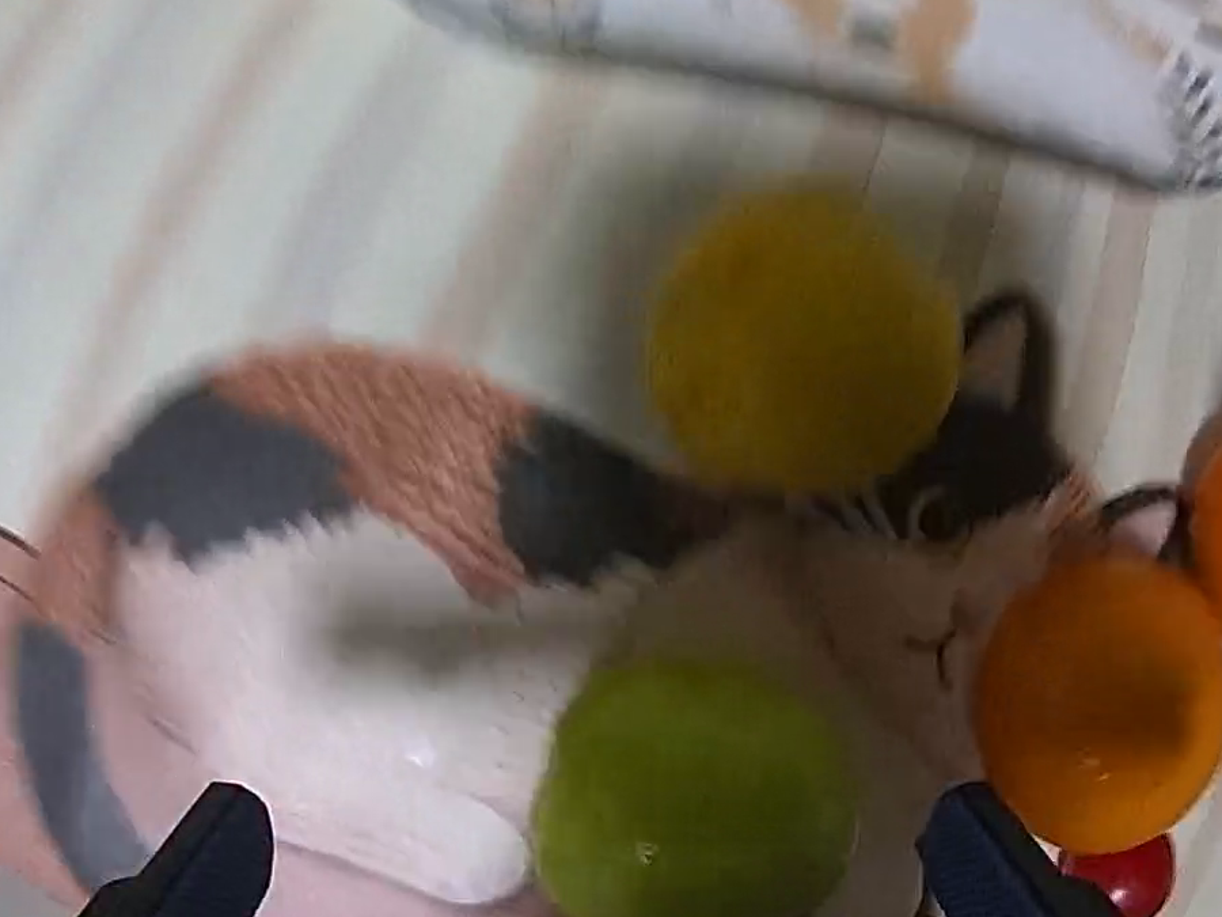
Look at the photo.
Quick check: width of the lemon at (804, 347)? Use inches.
Approximately 2.0 inches
In the actual world, the green apple at (698, 788) is how far from the lemon at (804, 347)? Use inches.
Approximately 2.8 inches
